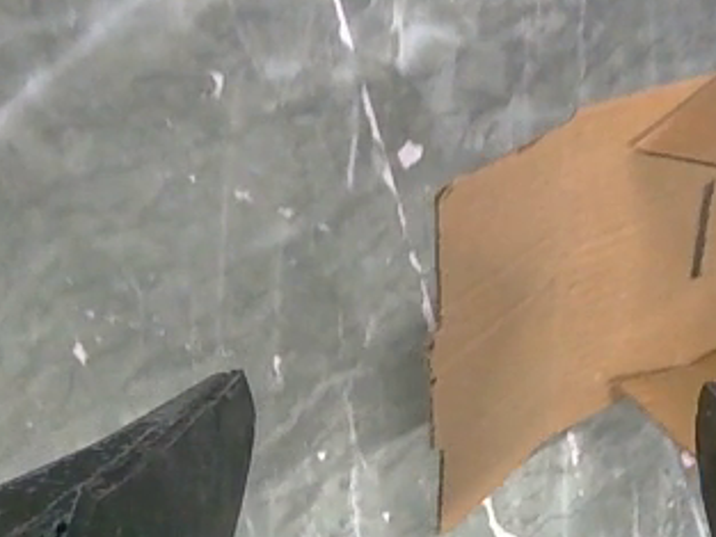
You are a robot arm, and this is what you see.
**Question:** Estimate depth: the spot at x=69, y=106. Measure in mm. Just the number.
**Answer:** 220

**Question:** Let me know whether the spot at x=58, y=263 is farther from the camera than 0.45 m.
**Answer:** No.

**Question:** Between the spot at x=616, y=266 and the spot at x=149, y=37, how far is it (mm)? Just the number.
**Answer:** 129

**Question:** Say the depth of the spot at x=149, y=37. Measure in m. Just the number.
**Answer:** 0.232

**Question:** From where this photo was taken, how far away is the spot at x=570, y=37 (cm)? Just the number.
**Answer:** 29.9

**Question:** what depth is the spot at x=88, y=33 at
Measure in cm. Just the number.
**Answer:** 22.5

